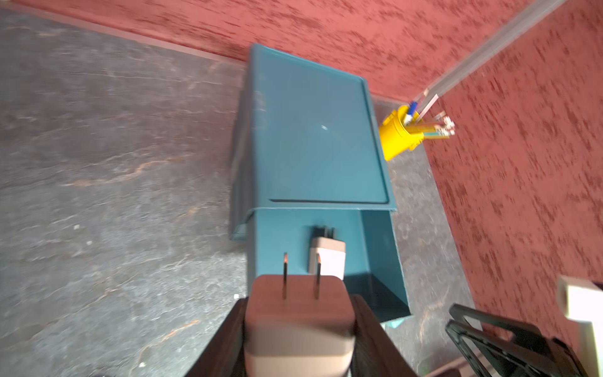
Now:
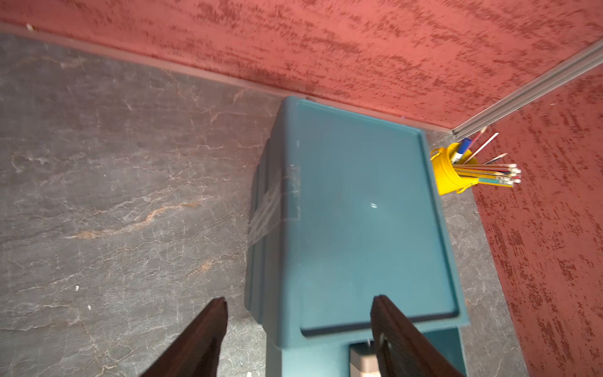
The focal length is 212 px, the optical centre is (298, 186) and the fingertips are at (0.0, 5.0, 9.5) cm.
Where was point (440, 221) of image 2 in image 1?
[377, 144]
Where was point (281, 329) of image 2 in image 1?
[256, 197]
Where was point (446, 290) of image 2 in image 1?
[380, 189]
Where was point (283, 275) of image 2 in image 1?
[253, 163]
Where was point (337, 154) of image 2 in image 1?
[295, 89]
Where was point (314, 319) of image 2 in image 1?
[279, 195]
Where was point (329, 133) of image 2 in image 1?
[289, 75]
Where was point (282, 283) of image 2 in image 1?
[253, 169]
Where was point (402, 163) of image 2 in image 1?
[348, 101]
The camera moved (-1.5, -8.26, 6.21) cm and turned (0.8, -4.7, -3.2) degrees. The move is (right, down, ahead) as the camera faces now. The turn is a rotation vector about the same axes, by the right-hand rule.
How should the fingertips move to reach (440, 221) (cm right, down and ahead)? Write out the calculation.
Same point in image 1: (377, 144)
Lens distortion: small
Without the rotation = (377, 144) rotated by (-0.8, 4.7, 3.2) degrees = (399, 151)
Parallax in y = 151 - 221 = -70 px
Pixels from centre = 151 - 186 = -35 px
Depth = (focal length × move down - pixels from centre × move ahead) / parallax = (212 × (-8.26) - (-35) × 6.21) / (-70) = (-1751.12 - (-217.35)) / (-70) = -1533.77 / (-70) = 21.9 cm
Right of the camera ≈ 14.6 cm
Down from the camera ≈ 3.4 cm
From the fingertips = (right, down, depth) - fingertips = (14.6, 3.4, 21.9) - (0.0, 5.0, 9.5) = (14.6, -1.6, 12.4) cm
Would the fingertips close on that exact spot? no
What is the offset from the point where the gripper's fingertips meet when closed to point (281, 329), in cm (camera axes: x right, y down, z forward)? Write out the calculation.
Same point in image 1: (256, 197)
Lens distortion: small
Without the rotation = (256, 197) rotated by (-0.8, 4.7, 3.2) degrees = (273, 198)
Parallax in y = 198 - 329 = -131 px
Pixels from centre = 198 - 186 = 12 px
Depth = (focal length × move down - pixels from centre × move ahead) / parallax = (212 × (-8.26) - 12 × 6.21) / (-131) = (-1751.12 - 74.52) / (-131) = -1825.64 / (-131) = 13.9 cm
Right of the camera ≈ -1.1 cm
Down from the camera ≈ 8.8 cm
From the fingertips = (right, down, depth) - fingertips = (-1.1, 8.8, 13.9) - (0.0, 5.0, 9.5) = (-1.1, 3.8, 4.4) cm
Would the fingertips close on that exact spot? no
